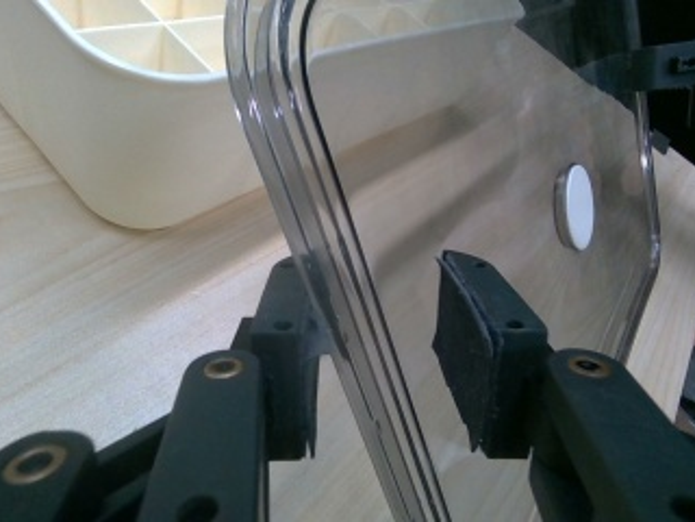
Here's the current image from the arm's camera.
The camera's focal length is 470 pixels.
- How far away from the viewer does the surface at [326, 433] sit?
- 6.6 in
- How far is the surface at [40, 22] to the surface at [48, 212]?
- 2.8 in
- Between the surface at [3, 466] and the surface at [683, 270], which is nearer the lens?
- The surface at [3, 466]
- How far does the surface at [40, 22] lie from the point of view of this shot?
- 5.1 in
